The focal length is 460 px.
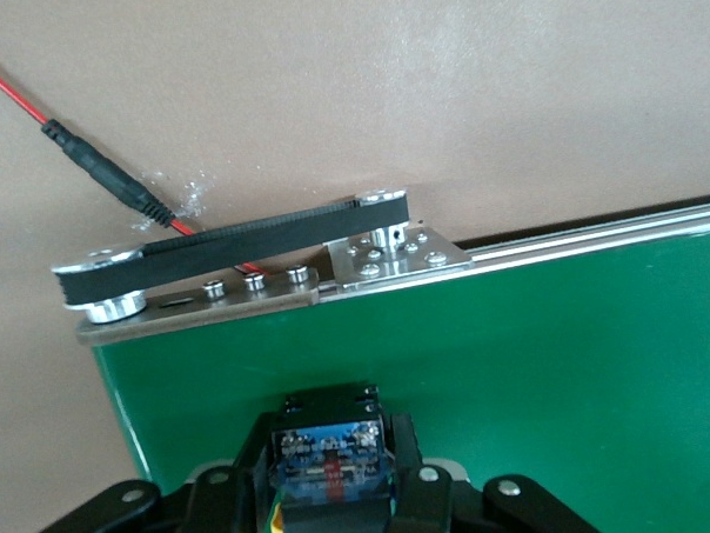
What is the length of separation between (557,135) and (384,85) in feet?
0.288

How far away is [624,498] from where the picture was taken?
0.632 feet

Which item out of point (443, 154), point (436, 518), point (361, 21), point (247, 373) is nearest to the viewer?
point (436, 518)

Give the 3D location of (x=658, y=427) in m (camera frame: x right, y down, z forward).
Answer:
(0.127, 0.067, 0.185)

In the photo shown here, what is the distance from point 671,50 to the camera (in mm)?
212

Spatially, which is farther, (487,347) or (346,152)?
(346,152)

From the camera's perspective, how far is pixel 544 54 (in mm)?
205

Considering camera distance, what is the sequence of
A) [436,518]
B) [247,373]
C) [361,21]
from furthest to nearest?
[361,21]
[247,373]
[436,518]

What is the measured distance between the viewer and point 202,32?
18.6 centimetres

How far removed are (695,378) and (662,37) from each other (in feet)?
0.512

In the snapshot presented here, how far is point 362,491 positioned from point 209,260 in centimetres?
8.7

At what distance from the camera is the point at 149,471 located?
167mm

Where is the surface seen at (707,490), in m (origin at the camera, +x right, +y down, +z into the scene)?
(0.156, 0.099, 0.197)

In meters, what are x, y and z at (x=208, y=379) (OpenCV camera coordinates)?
(-0.050, 0.039, 0.157)

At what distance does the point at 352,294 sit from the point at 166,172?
106 millimetres

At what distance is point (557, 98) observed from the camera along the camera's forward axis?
0.211 metres

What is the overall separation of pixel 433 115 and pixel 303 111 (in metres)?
0.058

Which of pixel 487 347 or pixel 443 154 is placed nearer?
pixel 487 347

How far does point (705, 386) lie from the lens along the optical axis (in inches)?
7.19

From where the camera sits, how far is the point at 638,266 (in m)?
0.163

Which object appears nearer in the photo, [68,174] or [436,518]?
[436,518]

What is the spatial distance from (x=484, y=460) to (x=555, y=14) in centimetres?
19.5

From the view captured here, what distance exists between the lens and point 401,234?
0.183 meters
